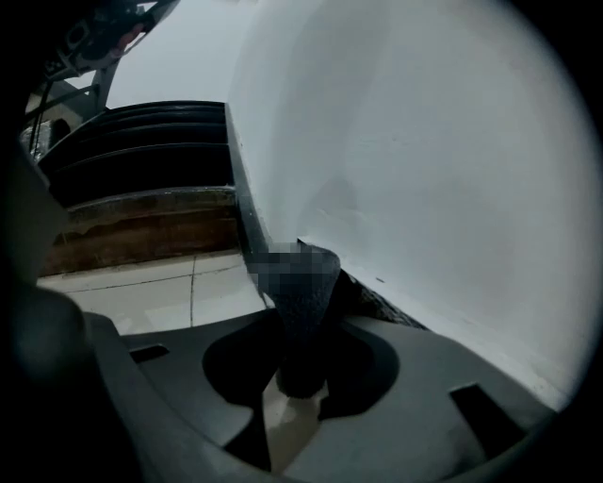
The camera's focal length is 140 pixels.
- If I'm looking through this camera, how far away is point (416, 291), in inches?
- about 2.9 inches
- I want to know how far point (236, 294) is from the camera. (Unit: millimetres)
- about 222 millimetres
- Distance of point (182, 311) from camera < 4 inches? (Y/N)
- N
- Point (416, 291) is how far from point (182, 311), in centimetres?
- about 30.1 centimetres
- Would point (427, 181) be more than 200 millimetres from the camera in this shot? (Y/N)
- N
